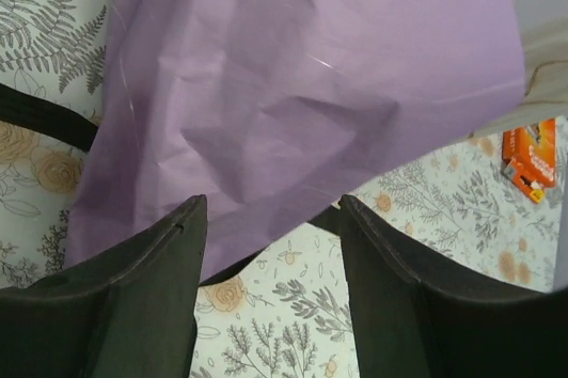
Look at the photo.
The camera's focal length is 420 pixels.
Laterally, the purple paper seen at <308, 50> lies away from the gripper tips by 1.5 centimeters right.
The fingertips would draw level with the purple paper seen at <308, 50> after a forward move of 6.5 centimeters.
